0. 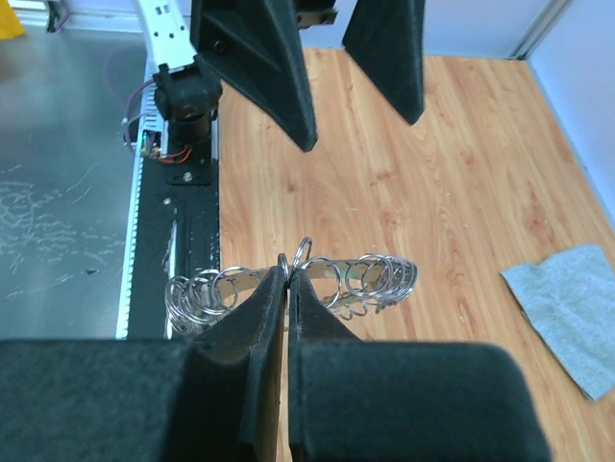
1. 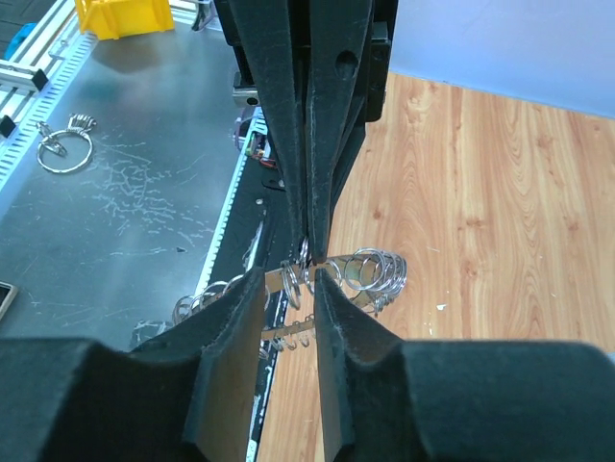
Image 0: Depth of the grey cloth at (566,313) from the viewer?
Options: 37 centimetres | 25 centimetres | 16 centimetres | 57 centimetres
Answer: 57 centimetres
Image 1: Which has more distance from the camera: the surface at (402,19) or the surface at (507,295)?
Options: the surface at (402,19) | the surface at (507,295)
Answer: the surface at (402,19)
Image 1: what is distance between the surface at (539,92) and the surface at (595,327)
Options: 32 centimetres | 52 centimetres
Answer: 52 centimetres
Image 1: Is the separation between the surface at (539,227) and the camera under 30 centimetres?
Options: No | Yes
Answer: No
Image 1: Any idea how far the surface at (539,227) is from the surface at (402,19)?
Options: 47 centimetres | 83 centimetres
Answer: 47 centimetres
